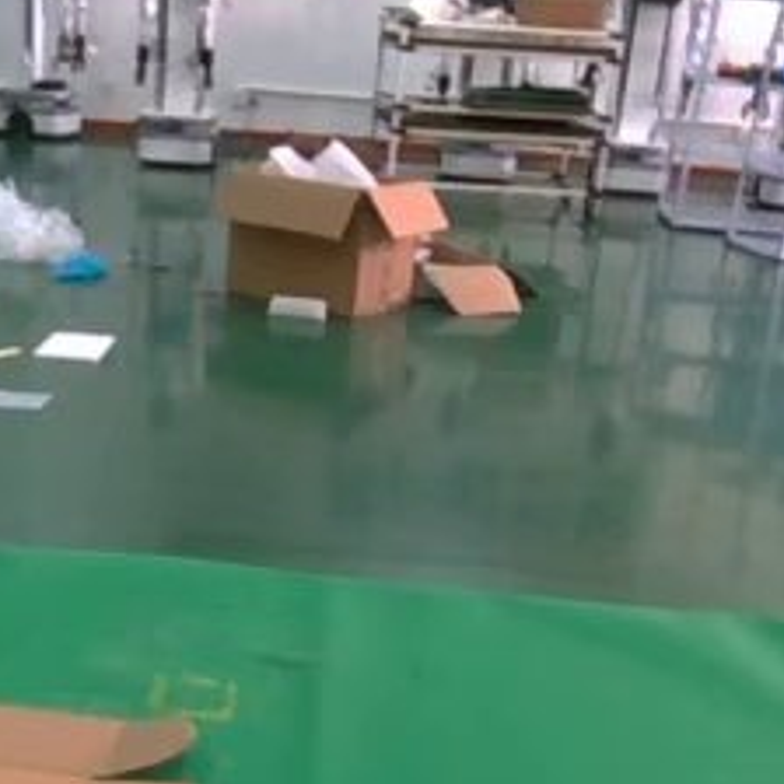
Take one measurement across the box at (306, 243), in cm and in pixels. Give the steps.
Physical size ≈ 56.9 cm
Opposite edges: (229, 236), (414, 253)
Apparent size = √((414 - 229)² + (253 - 236)²) = 186 px
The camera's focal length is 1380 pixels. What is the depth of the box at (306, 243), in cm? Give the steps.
Distance = focal length · physical size / apparent size = 1380 · 56.9 / 186 = 422.2 cm
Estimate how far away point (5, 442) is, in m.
3.099
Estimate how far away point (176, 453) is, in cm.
311.6
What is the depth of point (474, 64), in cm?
543.5
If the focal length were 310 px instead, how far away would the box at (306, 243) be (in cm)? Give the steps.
Distance = focal length · physical size / apparent size = 310 · 56.9 / 186 = 94.8 cm
